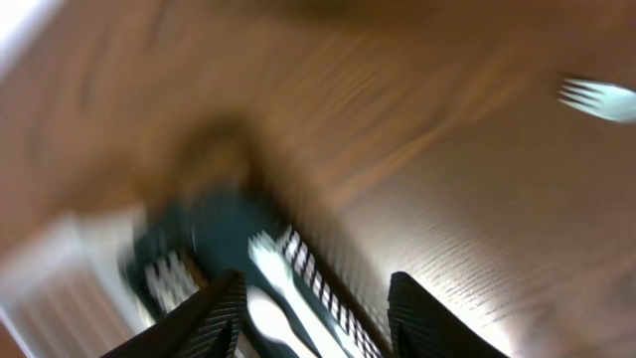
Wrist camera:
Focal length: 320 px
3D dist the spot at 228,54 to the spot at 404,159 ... 193 mm.
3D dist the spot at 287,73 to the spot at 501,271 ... 267 mm.
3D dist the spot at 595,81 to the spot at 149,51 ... 399 mm.
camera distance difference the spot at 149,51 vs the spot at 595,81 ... 60 mm.
